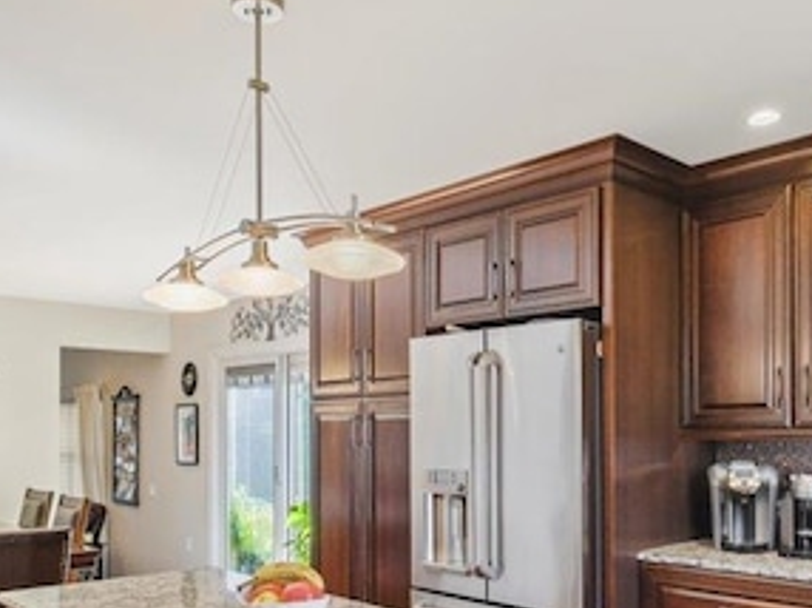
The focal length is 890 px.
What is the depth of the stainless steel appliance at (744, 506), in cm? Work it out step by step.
Endpoints: (744, 459), (744, 552)
Real size ≈ 35.4 cm
Size in pixels = 552 - 459 = 93 px
Depth = focal length × real size / size in pixels = 890 × 35.4 / 93 = 338.8 cm
